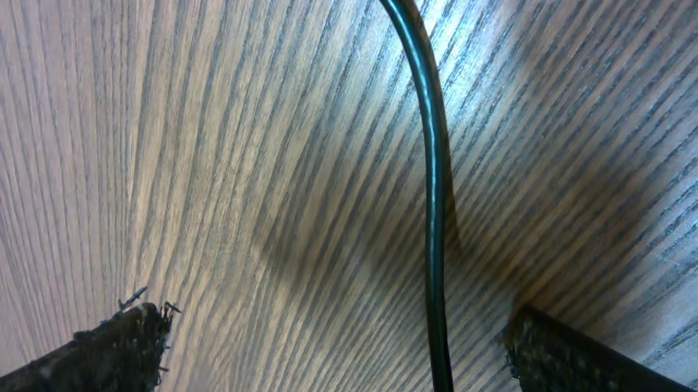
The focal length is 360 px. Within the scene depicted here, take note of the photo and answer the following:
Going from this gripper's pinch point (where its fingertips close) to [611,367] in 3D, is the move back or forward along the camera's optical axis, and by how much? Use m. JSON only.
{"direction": "back", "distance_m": 0.031}

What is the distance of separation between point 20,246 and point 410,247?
26.0cm

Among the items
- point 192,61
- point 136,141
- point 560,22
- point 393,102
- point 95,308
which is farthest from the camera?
point 95,308

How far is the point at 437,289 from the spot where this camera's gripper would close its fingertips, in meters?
0.03

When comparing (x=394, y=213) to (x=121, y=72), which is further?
(x=121, y=72)

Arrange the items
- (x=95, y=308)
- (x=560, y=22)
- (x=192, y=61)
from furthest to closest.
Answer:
(x=95, y=308)
(x=192, y=61)
(x=560, y=22)

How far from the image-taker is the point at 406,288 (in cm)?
11.0

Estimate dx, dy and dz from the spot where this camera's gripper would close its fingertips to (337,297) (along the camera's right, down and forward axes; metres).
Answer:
(-0.003, 0.001, 0.029)

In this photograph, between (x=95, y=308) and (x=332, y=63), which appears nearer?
(x=332, y=63)

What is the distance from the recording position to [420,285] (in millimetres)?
107

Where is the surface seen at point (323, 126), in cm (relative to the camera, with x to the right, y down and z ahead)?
(-0.7, -2.0, 10.2)

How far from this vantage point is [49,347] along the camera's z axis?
27.2 cm

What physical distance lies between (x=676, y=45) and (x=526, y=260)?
5.4cm

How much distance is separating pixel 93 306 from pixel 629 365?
25.5cm

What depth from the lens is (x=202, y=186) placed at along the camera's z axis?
133 mm

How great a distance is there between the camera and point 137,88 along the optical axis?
0.422 ft

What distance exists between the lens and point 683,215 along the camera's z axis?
2.91 inches

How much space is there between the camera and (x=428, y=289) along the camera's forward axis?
10.4 centimetres

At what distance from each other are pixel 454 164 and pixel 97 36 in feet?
0.44

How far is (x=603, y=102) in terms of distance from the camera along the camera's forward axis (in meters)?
0.07

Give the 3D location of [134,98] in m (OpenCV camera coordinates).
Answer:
(-0.079, -0.036, 0.132)

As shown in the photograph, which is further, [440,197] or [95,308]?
[95,308]

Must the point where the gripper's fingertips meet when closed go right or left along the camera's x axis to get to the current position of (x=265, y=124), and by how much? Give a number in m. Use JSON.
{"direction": "left", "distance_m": 0.025}

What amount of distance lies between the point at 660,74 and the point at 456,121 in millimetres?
39

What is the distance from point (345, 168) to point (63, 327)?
262 millimetres

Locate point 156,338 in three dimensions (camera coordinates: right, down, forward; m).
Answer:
(-0.048, 0.036, 0.089)

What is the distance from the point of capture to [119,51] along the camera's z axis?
12.6 centimetres
